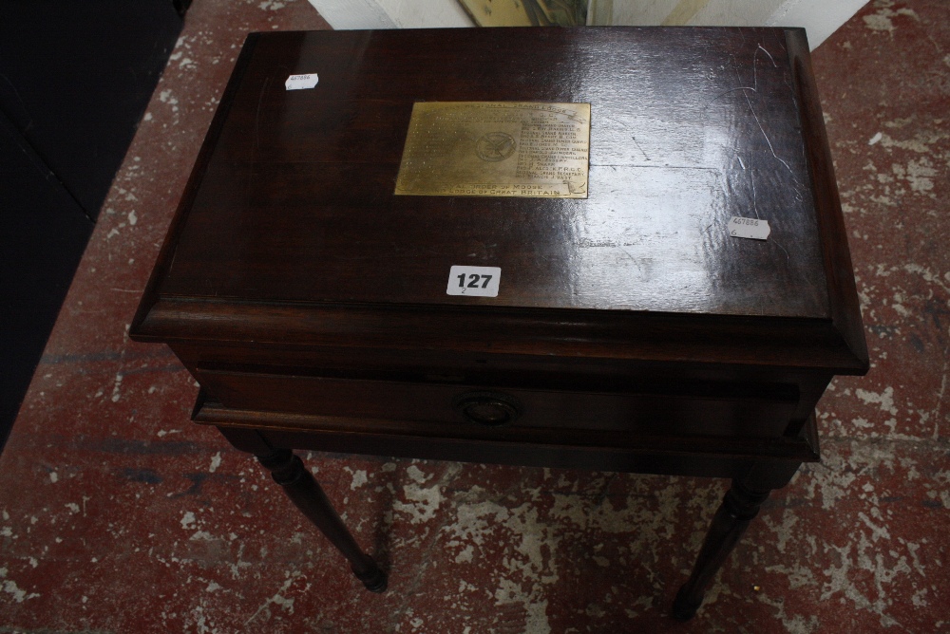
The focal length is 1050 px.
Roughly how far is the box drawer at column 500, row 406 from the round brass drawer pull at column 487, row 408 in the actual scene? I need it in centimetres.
approx. 1.5 centimetres
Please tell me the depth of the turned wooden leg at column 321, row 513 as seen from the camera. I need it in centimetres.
approx. 95.0 centimetres
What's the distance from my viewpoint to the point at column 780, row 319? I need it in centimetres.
approx. 69.5 centimetres
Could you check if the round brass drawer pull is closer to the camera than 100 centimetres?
yes
